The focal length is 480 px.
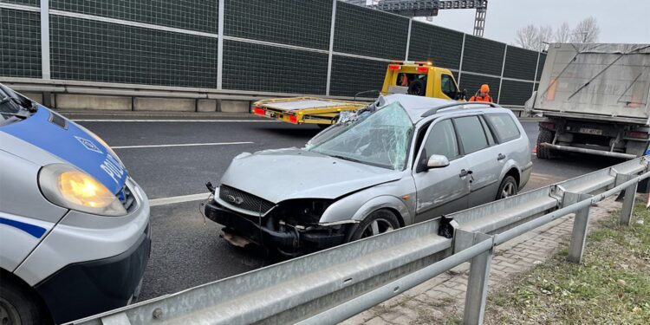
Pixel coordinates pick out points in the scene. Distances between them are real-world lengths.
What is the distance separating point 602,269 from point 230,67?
1415 centimetres

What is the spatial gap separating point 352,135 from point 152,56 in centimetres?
1147

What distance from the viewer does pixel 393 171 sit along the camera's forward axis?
4422 millimetres

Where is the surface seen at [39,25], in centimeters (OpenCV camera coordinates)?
(-749, -359, 1254)

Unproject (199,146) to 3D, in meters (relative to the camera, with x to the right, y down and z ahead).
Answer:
(-2.51, -0.31, 9.60)

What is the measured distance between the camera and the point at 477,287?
118 inches

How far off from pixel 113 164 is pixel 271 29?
49.7 feet

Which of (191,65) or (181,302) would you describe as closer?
(181,302)

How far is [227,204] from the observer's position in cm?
425

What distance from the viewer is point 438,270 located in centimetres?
242

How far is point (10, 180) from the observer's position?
2.21 metres

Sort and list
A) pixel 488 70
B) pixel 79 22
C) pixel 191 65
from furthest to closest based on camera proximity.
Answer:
pixel 488 70
pixel 191 65
pixel 79 22

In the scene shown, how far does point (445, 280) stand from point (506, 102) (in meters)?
29.3

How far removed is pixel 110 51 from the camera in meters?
13.9

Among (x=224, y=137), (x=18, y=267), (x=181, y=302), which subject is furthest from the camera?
(x=224, y=137)

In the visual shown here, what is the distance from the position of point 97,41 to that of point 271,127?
5.50 meters

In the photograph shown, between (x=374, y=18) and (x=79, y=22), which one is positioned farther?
(x=374, y=18)

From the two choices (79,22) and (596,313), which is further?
(79,22)

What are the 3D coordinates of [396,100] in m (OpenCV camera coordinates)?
(0.82, -0.72, 5.52)

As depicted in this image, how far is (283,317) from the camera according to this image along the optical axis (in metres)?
2.11

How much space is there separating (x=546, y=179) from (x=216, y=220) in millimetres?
7553

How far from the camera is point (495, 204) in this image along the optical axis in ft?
11.7

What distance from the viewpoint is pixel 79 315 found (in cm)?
235
